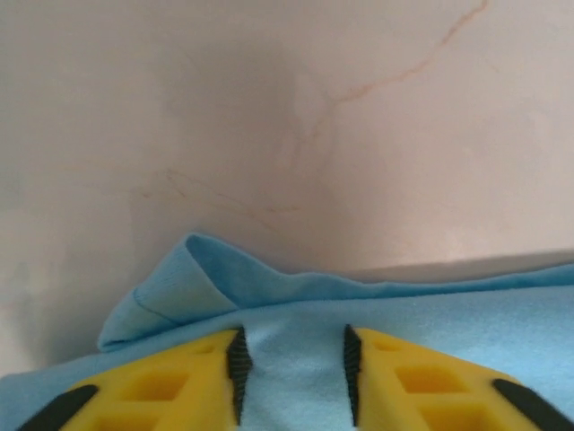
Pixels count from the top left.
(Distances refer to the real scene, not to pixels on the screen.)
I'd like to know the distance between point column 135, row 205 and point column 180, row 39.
0.038 meters
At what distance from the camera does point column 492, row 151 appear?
0.092 meters
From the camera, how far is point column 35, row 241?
0.082 meters
